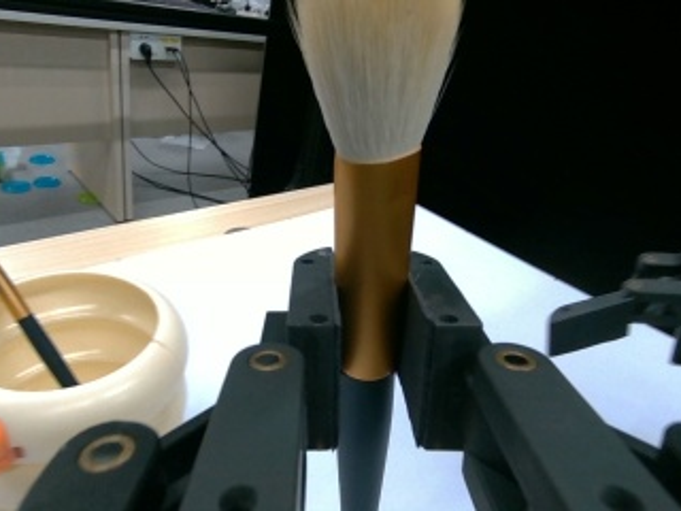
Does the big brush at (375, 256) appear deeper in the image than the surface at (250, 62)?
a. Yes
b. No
b.

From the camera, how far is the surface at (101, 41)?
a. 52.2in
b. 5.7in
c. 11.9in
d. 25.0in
a.

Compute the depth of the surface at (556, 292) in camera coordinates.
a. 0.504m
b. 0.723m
a.

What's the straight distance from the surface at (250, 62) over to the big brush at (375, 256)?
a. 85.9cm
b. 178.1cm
b.

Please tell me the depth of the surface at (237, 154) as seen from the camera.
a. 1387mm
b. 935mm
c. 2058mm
c.

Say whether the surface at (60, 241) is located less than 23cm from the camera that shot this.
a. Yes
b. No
b.

